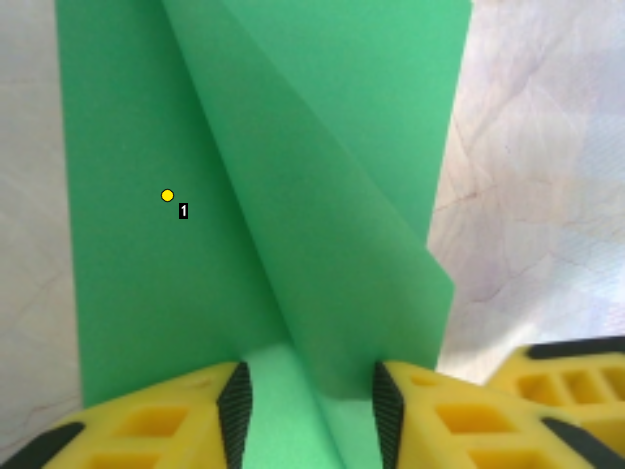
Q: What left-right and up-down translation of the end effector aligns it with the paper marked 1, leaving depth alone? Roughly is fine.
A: left by 27 mm / up by 48 mm
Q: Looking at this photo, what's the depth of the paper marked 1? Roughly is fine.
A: 71 mm
